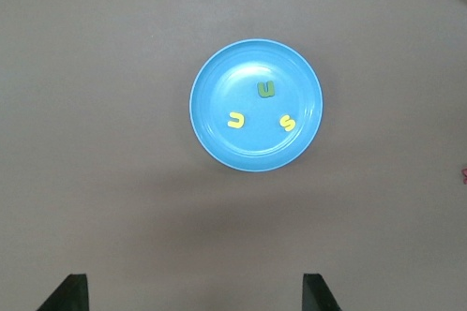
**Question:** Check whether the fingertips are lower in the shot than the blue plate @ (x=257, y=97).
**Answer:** yes

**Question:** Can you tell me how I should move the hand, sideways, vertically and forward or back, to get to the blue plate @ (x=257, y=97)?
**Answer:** 6.8 centimetres to the right, 9.9 centimetres up and 40.4 centimetres forward

